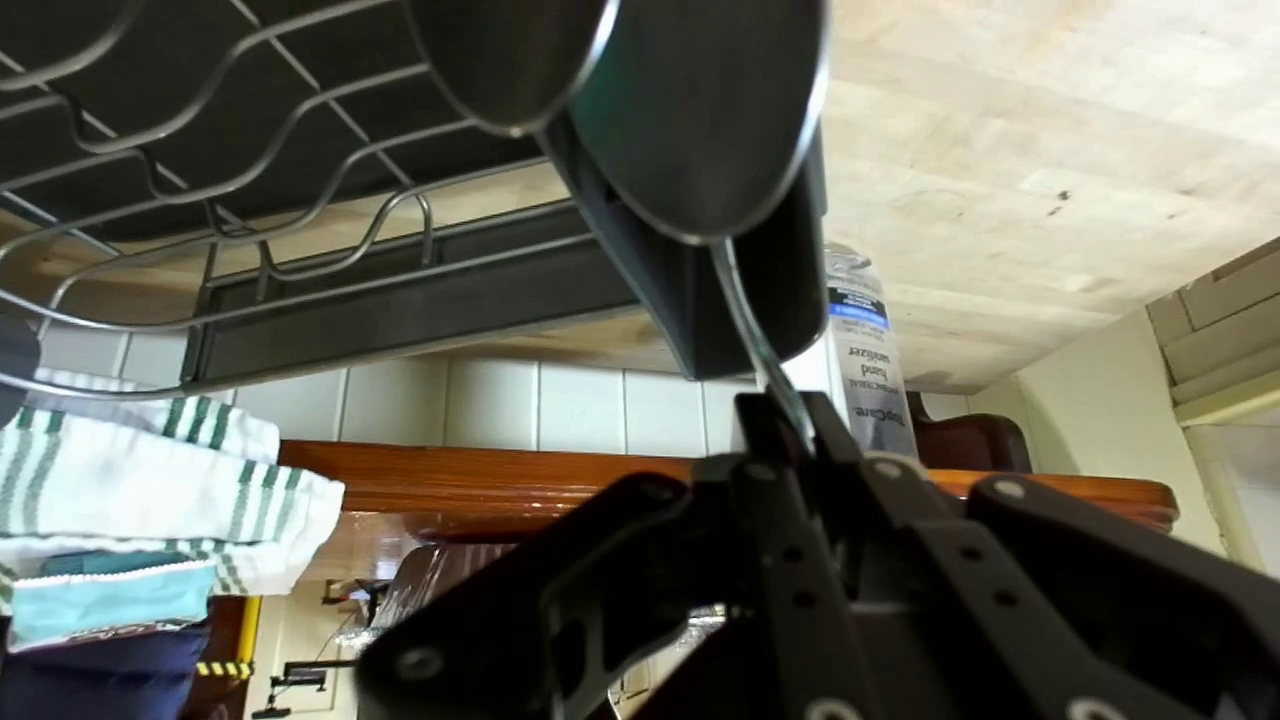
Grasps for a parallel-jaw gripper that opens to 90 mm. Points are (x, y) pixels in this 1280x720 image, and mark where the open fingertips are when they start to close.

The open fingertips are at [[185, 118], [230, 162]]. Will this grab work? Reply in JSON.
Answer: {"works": true}

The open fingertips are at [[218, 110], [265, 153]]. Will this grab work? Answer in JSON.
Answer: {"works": true}

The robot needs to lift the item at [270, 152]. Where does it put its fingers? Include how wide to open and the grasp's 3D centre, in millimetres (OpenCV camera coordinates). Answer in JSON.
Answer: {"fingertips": [[232, 88], [283, 162]], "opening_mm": 41, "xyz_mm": [-146, -89, 278]}

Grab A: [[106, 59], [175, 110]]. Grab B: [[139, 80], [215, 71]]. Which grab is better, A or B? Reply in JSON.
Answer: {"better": "A", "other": "too_narrow"}

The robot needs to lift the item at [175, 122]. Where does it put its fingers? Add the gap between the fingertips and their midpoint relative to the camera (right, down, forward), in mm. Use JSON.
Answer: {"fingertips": [[140, 40], [213, 106]], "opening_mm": 32, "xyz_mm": [-160, -99, 252]}

